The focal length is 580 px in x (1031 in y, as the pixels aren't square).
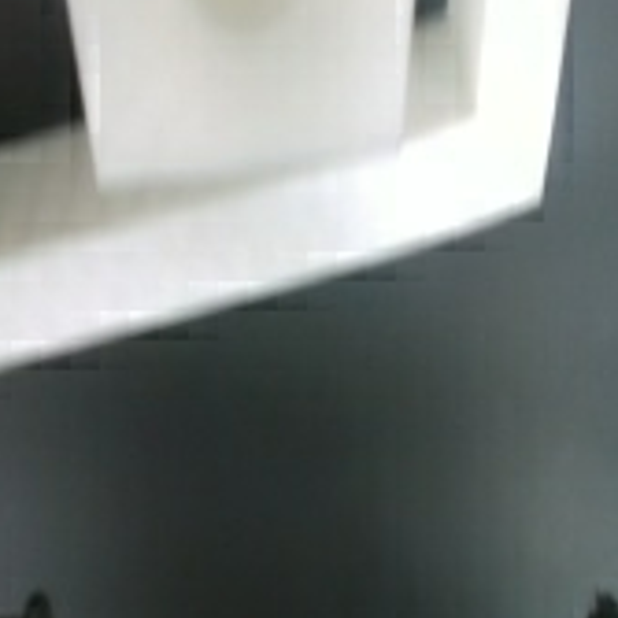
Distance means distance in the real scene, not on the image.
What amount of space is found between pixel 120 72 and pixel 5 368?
137 millimetres

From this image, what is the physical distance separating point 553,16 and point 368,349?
0.099 m

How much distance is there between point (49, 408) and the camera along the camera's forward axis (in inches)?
8.47

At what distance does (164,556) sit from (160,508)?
2.1 centimetres

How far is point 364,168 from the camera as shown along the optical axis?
0.149 metres

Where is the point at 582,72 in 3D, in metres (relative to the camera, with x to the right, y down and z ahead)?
(0.084, -0.041, 0.186)

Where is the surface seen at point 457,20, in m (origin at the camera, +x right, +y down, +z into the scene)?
(0.039, -0.043, 0.157)

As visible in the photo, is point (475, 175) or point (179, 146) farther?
point (475, 175)

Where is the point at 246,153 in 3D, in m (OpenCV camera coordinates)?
(-0.011, -0.016, 0.106)

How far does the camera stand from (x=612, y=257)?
219 mm

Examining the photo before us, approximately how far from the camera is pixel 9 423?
0.215 m

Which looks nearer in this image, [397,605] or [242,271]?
[242,271]

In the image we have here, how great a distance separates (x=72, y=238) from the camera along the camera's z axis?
14.9cm

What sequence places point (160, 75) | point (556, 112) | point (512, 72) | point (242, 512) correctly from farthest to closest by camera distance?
point (242, 512), point (556, 112), point (512, 72), point (160, 75)

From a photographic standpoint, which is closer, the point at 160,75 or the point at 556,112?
the point at 160,75

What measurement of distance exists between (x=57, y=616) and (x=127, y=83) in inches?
8.51

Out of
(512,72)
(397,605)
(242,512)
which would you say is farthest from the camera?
(397,605)

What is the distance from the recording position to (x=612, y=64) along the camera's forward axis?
18.7cm

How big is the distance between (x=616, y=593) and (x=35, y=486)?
0.944 ft

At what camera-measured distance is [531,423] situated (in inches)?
9.86

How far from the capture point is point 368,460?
248 mm

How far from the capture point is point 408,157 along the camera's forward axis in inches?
5.91

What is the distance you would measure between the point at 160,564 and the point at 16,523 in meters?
0.061
